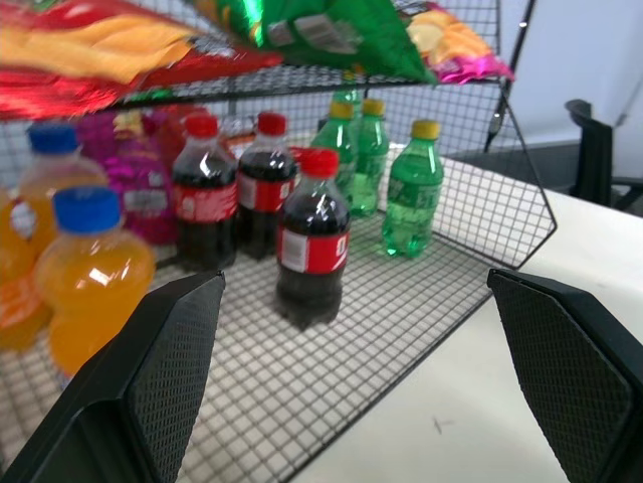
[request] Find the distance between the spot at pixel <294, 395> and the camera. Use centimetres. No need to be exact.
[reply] 29 centimetres
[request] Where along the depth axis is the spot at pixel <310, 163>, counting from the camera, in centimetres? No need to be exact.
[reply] 30 centimetres
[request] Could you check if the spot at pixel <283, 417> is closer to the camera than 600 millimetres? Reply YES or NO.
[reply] YES
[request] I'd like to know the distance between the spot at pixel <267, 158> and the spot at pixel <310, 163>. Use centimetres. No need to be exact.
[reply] 10 centimetres
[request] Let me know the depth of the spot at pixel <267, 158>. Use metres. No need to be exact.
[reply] 0.38 metres
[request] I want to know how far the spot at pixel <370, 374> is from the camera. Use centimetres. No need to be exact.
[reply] 32 centimetres
